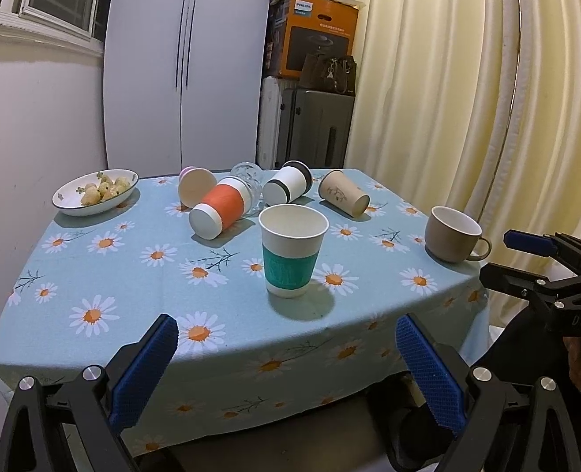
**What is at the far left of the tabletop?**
a white plate of food

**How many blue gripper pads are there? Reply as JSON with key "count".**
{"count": 2}

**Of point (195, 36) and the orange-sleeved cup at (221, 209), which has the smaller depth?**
The orange-sleeved cup at (221, 209).

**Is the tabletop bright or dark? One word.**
bright

